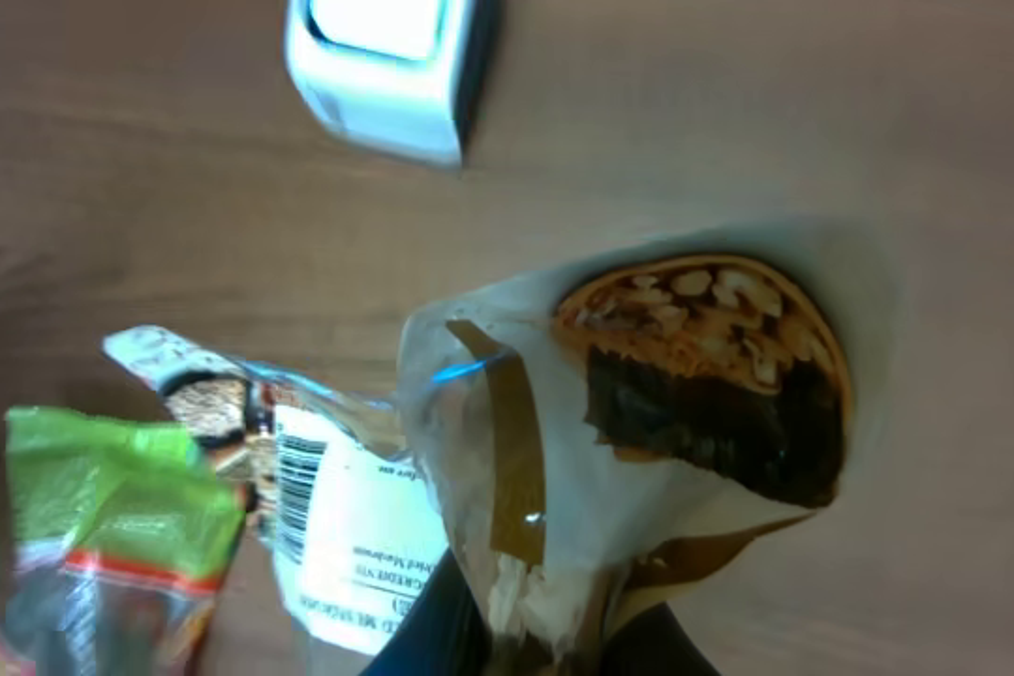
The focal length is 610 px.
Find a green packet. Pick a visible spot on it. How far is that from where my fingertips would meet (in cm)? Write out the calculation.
Where the fingertips would meet: pixel (539, 558), depth: about 9.5 cm
Green packet: pixel (126, 517), depth: about 31.1 cm
Forward = object depth - fingertip depth = 31.1 - 9.5 = 21.6 cm
Right of the fingertips: about -21.4 cm
Down from the fingertips: about 5.9 cm
Total distance = sqrt(forward^2 + right^2 + down^2) = sqrt(21.6^2 + (-21.4)^2 + 5.9^2) = 31.0 cm
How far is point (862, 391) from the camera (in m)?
0.32
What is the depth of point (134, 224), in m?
0.37
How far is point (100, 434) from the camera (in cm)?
33.7
